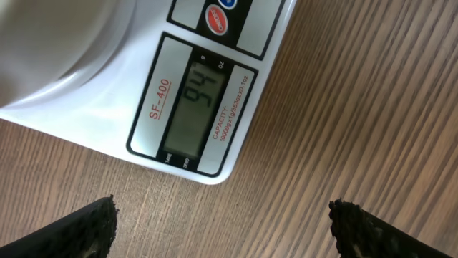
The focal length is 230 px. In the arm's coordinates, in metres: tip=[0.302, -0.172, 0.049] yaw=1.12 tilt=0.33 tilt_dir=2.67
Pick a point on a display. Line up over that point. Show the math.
Display: at (204, 82)
Going straight down, the gripper lands at: (227, 176)
Offset right in the picture ≈ -0.013 m
Offset up in the picture ≈ 0.055 m
Picture right, in the arm's axes = (cos(yaw), sin(yaw)) = (cos(1.12), sin(1.12)) = (0.436, 0.900)
Picture up, in the arm's axes = (-sin(yaw), cos(yaw)) = (-0.900, 0.436)
Move = offset right × picture right + offset up × picture up = -0.013 × (0.436, 0.900) + 0.055 × (-0.900, 0.436) = (-0.055, 0.012) m
Goal = tip + move = (0.302, -0.172) + (-0.055, 0.012) = (0.247, -0.160) m
Distance to move = √((-0.055)² + 0.012²) = 0.056 m
Lined up before the move (within 0.02 m)? 0.056 ≥ 0.02, so no
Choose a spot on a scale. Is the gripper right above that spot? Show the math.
Scale: at (170, 70)
Going straight down, the gripper lands at: (227, 176)
Offset right in the picture ≈ -0.031 m
Offset up in the picture ≈ 0.061 m
Picture right, in the arm's axes = (cos(yaw), sin(yaw)) = (cos(1.12), sin(1.12)) = (0.436, 0.900)
Picture up, in the arm's axes = (-sin(yaw), cos(yaw)) = (-0.900, 0.436)
Move = offset right × picture right + offset up × picture up = -0.031 × (0.436, 0.900) + 0.061 × (-0.900, 0.436) = (-0.068, -0.001) m
Goal = tip + move = (0.302, -0.172) + (-0.068, -0.001) = (0.234, -0.173) m
Distance to move = √((-0.068)² + (-0.001)²) = 0.068 m
Lined up (within 0.02 m)? 0.068 ≥ 0.02, so no
